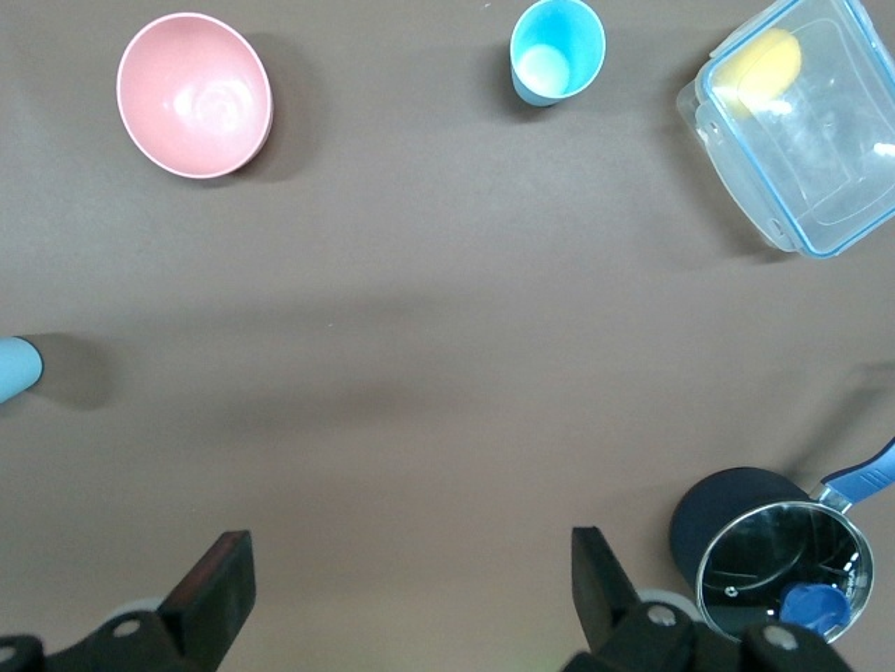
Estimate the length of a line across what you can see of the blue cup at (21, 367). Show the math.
Real size ≈ 5.3 cm
Endpoints: (21, 339), (21, 391)
Apparent size = 391 - 339 = 52 px
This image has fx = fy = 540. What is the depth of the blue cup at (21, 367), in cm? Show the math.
Distance = focal length * real size / apparent size = 540 * 5.3 / 52 = 55.0 cm
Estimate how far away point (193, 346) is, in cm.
56.5
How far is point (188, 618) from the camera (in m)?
0.113
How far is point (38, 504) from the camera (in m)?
0.604
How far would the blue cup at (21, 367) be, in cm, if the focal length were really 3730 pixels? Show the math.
Distance = focal length * real size / apparent size = 3730 * 5.3 / 52 = 380.2 cm
